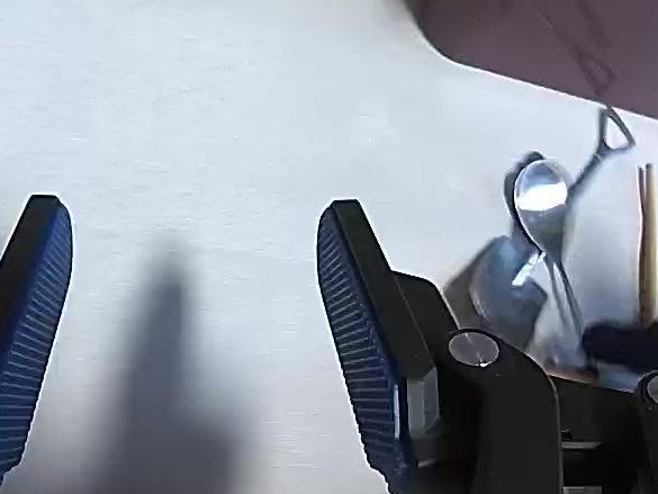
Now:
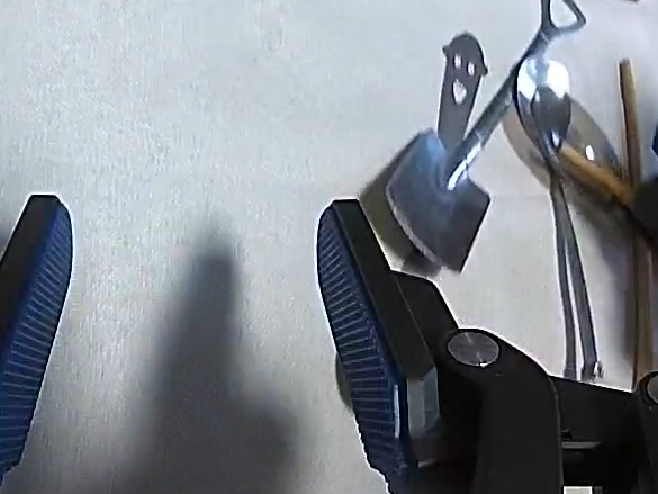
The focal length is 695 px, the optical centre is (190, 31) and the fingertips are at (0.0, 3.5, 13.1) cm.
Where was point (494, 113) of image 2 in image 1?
[554, 222]
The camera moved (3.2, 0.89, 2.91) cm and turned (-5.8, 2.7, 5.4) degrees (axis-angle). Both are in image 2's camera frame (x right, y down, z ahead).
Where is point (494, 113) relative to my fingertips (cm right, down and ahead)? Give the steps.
In image 1: (554, 222)
Lens distortion: too large to triangulate
Estimated depth ≈ 21.2 cm
Right of the camera ≈ 10.0 cm
Down from the camera ≈ 2.7 cm
From the fingertips = (right, down, depth) − fingertips = (10.0, 2.7, 21.2) − (0.0, 3.5, 13.1) = (10.0, -0.8, 8.1) cm
Would the fingertips close on that exact spot? no
